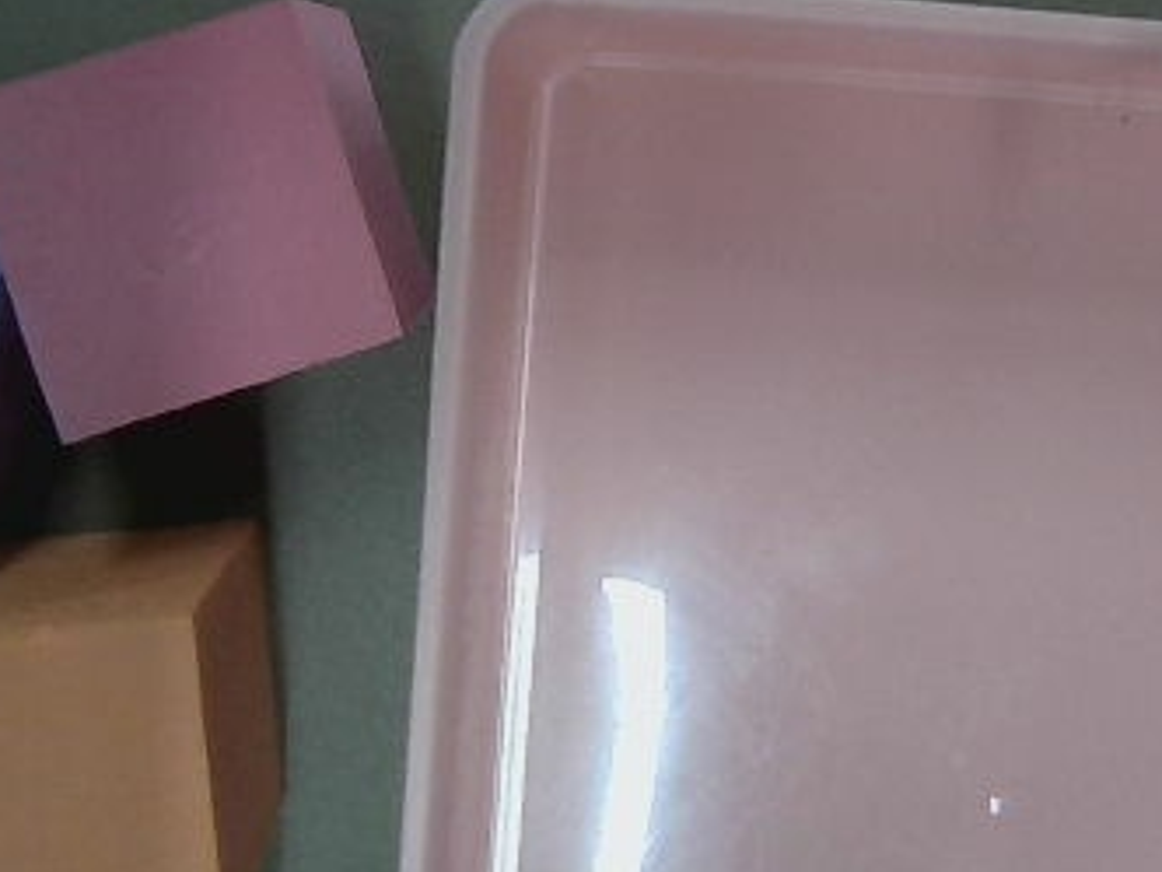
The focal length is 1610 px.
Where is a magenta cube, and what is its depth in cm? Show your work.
Position in the image: (194, 208)
Edge pixels: (141, 44), (247, 382)
Size in the image = sqrt((247 - 141)**2 + (382 - 44)**2) = 354 px
Physical size ~ 5.7 cm
Distance from the camera = focal length * physical size / size in the image = 1610 * 5.7 / 354 = 25.9 cm
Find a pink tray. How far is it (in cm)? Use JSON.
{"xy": [1121, 569], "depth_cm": 34.4}
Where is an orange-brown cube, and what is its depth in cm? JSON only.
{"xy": [61, 698], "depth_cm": 27.6}
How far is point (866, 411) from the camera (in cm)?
33.6
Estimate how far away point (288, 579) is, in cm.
33.3
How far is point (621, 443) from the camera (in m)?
0.334
